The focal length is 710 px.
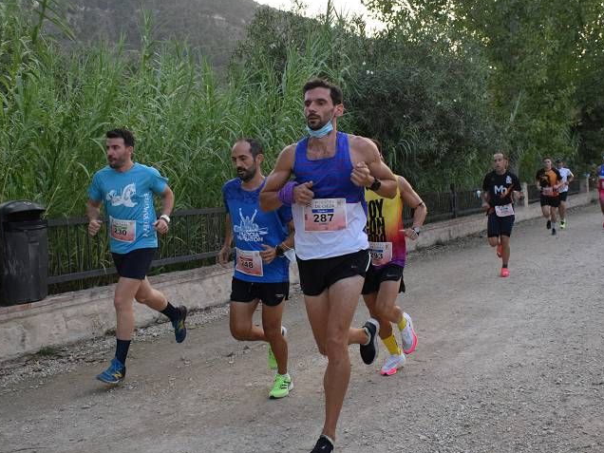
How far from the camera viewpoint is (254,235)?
18.0 feet

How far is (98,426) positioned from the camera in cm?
490

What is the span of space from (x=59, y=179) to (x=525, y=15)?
18322 mm

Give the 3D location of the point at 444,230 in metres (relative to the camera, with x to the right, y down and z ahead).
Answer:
(3.39, 0.09, 16.80)

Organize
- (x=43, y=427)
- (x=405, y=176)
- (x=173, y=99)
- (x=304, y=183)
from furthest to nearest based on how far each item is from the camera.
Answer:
(x=405, y=176) > (x=173, y=99) > (x=43, y=427) > (x=304, y=183)

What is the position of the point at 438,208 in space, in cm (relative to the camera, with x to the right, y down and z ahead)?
(327, -43, 1703)

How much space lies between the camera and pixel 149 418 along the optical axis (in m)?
5.03

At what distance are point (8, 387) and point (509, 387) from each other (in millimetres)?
4010

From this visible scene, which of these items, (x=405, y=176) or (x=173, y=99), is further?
(x=405, y=176)

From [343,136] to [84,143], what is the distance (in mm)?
4228

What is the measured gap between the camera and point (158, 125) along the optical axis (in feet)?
29.1

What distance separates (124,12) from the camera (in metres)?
58.7

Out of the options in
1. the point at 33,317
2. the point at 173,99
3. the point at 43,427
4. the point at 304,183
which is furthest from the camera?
the point at 173,99

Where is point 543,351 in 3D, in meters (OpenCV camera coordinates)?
(2.09, 1.08, 6.12)

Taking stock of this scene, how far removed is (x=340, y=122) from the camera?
13.6 meters

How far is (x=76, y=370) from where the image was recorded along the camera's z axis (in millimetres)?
6439

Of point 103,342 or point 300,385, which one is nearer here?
point 300,385

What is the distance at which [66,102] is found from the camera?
780 centimetres

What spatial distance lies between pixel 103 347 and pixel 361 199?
399cm

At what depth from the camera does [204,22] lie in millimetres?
50002

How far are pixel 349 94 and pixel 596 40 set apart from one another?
16609mm

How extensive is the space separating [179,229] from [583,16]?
65.1ft

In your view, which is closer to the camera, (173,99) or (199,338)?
(199,338)
